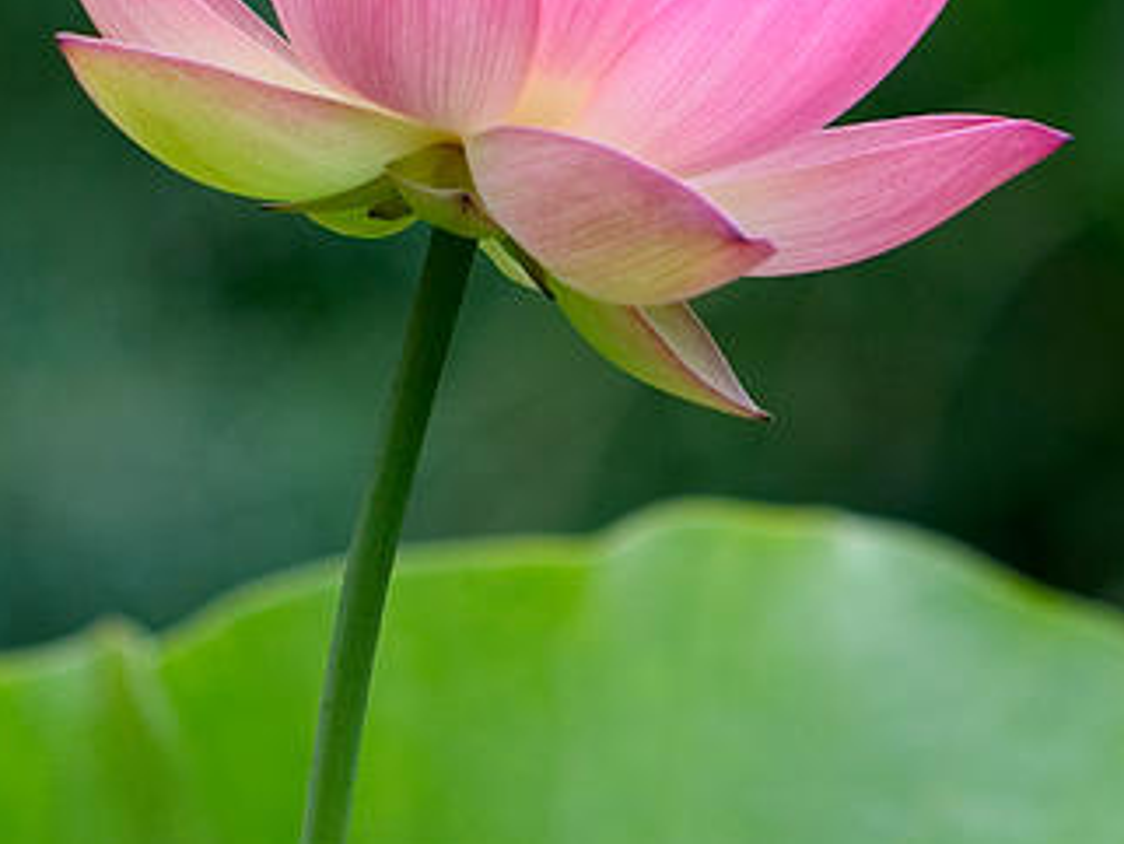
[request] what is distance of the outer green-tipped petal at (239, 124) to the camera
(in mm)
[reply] Approximately 683 millimetres.
